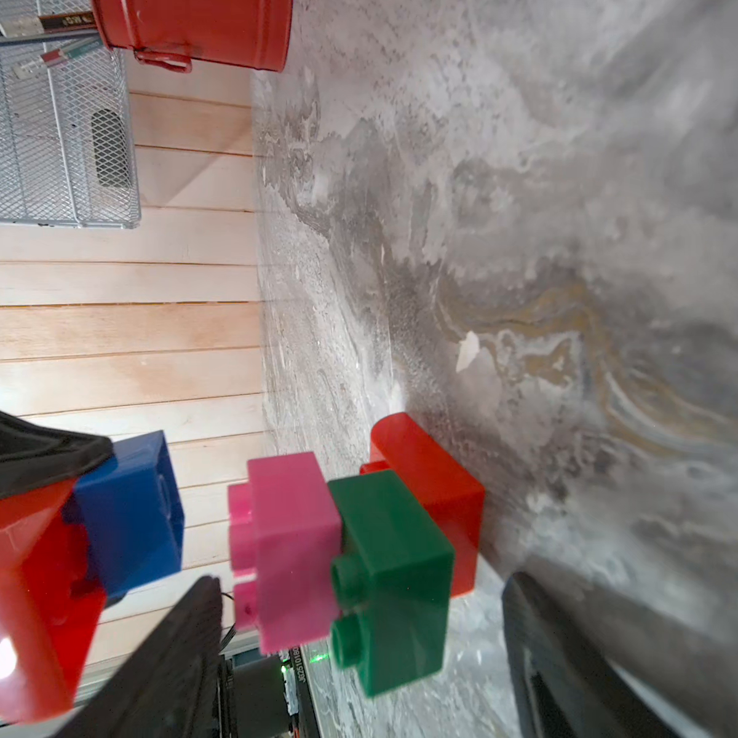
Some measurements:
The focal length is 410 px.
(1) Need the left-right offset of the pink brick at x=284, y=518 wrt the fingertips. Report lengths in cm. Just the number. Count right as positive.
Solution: -1.9
